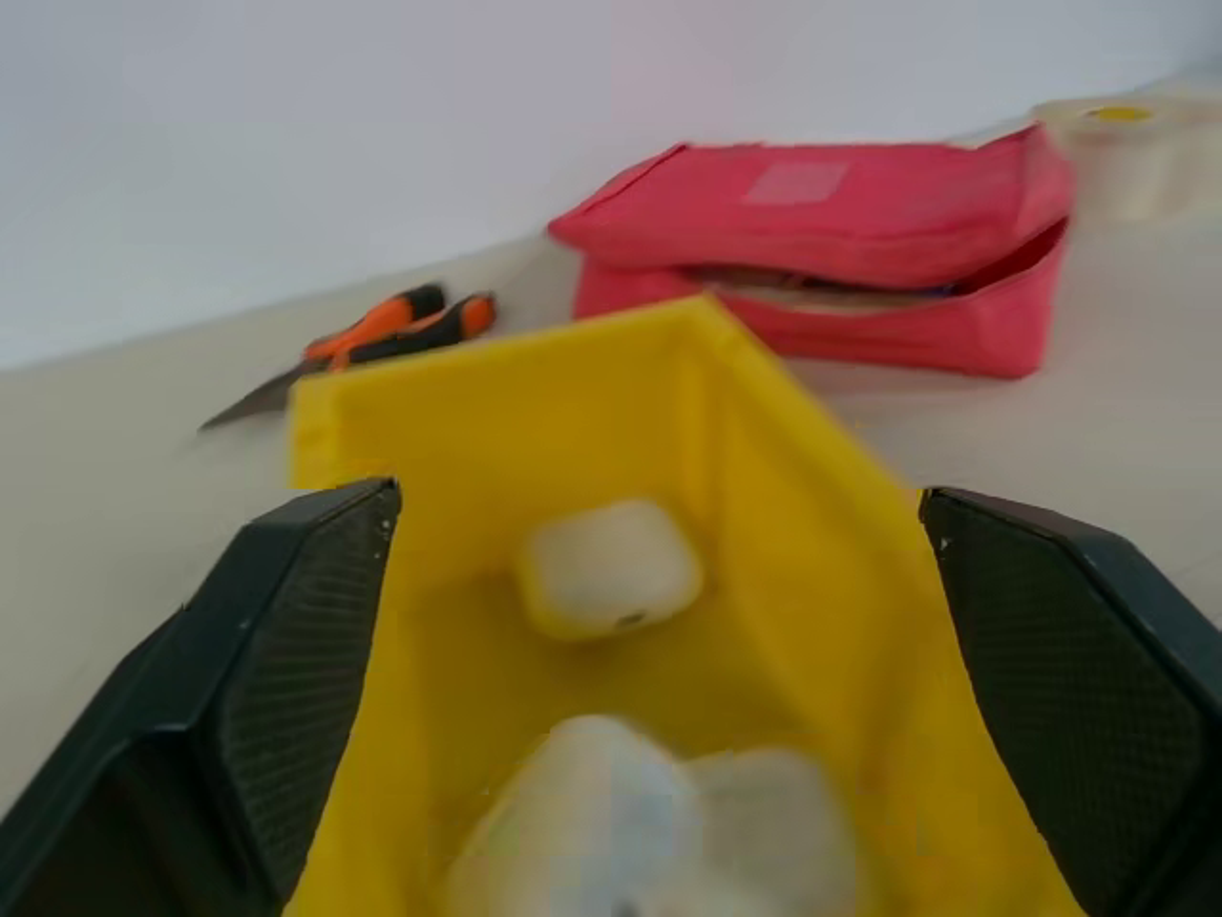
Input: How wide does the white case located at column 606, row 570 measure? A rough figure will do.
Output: 5 centimetres
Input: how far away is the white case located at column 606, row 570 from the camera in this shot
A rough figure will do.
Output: 22 centimetres
